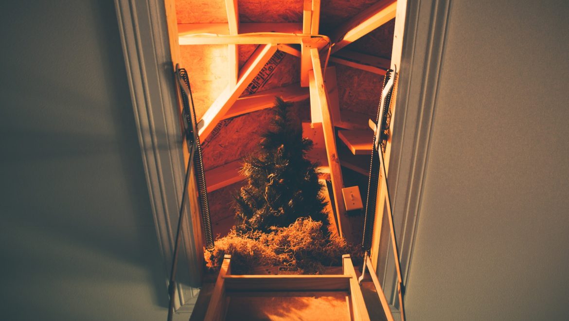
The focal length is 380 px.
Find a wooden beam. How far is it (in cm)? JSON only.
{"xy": [330, 145], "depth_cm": 233.1}
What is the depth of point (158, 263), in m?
1.529
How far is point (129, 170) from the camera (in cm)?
140.3
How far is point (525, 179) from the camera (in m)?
1.412
